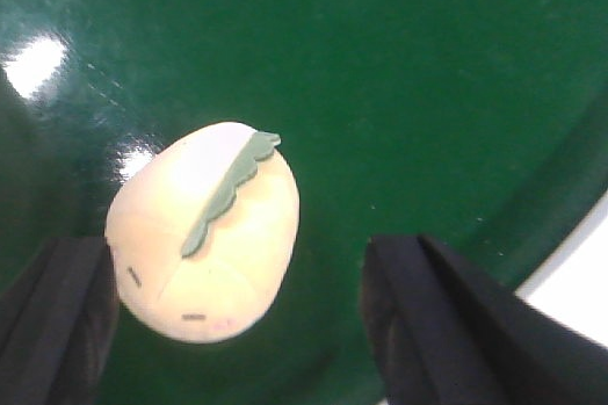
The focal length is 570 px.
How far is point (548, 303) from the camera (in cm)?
24.8
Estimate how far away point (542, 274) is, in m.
0.260
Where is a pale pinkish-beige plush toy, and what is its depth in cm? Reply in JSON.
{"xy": [202, 225], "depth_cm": 22.3}
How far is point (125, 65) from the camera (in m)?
0.330
